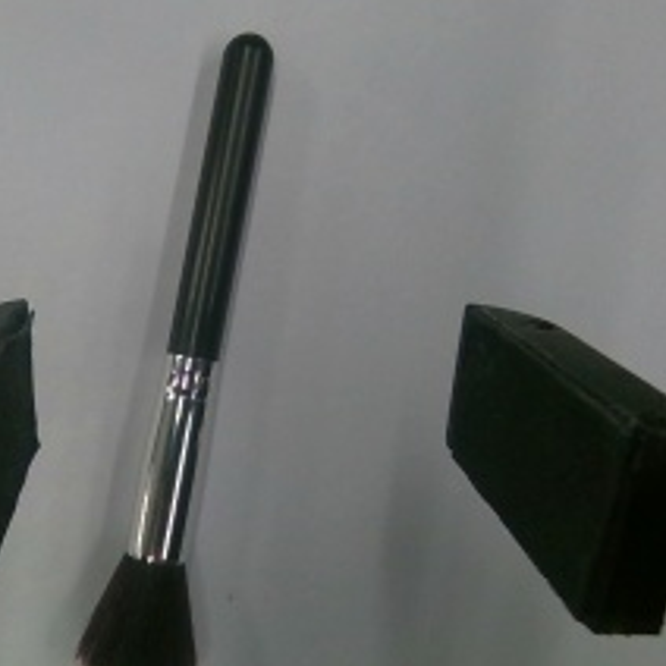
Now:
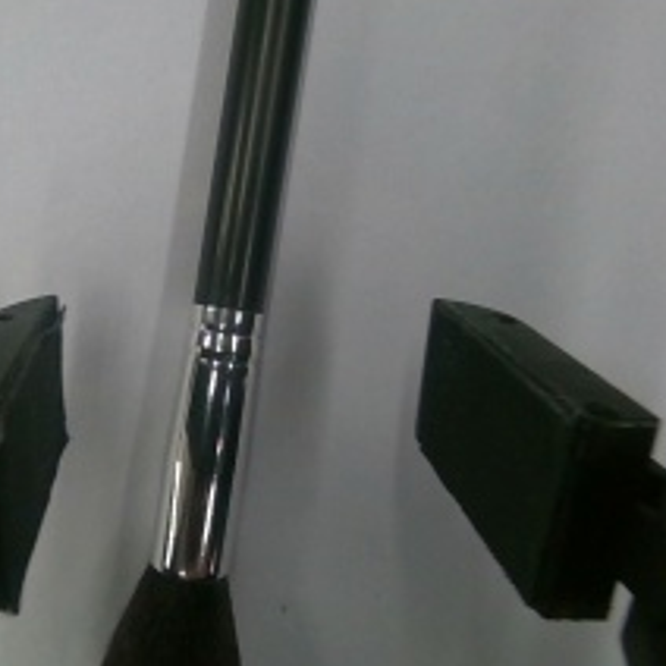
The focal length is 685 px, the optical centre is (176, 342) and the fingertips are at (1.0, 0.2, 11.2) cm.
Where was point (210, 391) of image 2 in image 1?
[176, 419]
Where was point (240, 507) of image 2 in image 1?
[198, 510]
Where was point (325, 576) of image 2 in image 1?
[265, 572]
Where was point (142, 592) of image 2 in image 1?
[119, 575]
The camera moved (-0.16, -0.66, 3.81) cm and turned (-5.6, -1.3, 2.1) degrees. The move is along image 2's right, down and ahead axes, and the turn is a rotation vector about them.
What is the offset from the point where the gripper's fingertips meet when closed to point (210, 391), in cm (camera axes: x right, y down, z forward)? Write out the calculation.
Same point in image 1: (176, 419)
Lens distortion: small
Without the rotation = (176, 419) rotated by (5.6, 1.3, -2.1) degrees = (193, 351)
Parallax in y = 351 - 391 = -40 px
Pixels from centre = 351 - 342 = 9 px
Depth = (focal length * move down - pixels from centre * move ahead) / parallax = (685 * (-0.66) - 9 * 3.81) / (-40) = (-452.1 - 34.29) / (-40) = -486.39 / (-40) = 12.2 cm
Right of the camera = (x - centre x) * depth / focal length = (210 - 176) * 12.2 / 685 = 0.6 cm
Down from the camera = (y - centre y) * depth / focal length = (391 - 342) * 12.2 / 685 = 0.9 cm
Offset = (right, down, depth) - fingertips = (0.6, 0.9, 12.2) - (1.0, 0.2, 11.2) = (-0.4, 0.7, 1.0) cm
Between the fingers? maybe
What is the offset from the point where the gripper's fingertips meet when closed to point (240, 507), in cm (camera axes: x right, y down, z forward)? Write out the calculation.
Same point in image 1: (198, 510)
Lens distortion: small
Without the rotation = (198, 510) rotated by (5.6, 1.3, -2.1) degrees = (218, 439)
Parallax in y = 439 - 507 = -68 px
Pixels from centre = 439 - 342 = 97 px
Depth = (focal length * move down - pixels from centre * move ahead) / parallax = (685 * (-0.66) - 97 * 3.81) / (-68) = (-452.1 - 369.57) / (-68) = -821.67 / (-68) = 12.1 cm
Right of the camera = (x - centre x) * depth / focal length = (240 - 176) * 12.1 / 685 = 1.1 cm
Down from the camera = (y - centre y) * depth / focal length = (507 - 342) * 12.1 / 685 = 2.9 cm
Offset = (right, down, depth) - fingertips = (1.1, 2.9, 12.1) - (1.0, 0.2, 11.2) = (0.1, 2.7, 0.9) cm
Between the fingers? no
